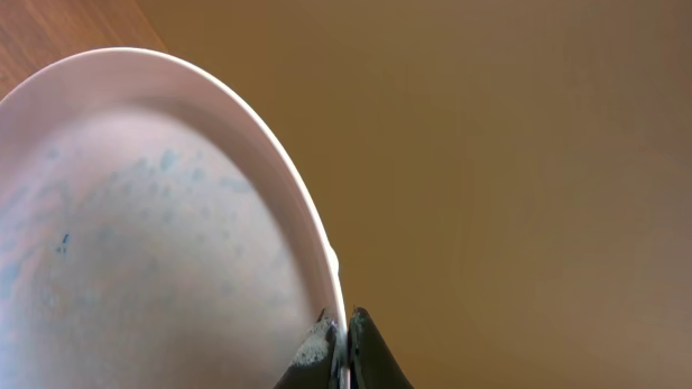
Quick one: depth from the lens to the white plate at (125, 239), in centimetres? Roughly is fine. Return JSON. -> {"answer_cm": 12}
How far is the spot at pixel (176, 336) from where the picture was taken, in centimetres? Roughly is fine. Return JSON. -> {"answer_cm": 11}
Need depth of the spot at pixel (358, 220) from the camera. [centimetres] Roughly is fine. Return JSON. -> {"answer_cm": 60}
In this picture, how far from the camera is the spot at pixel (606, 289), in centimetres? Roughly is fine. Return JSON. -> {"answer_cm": 54}
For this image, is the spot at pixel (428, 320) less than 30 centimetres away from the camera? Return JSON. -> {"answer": false}
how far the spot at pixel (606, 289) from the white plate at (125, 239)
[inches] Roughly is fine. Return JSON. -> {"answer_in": 25}
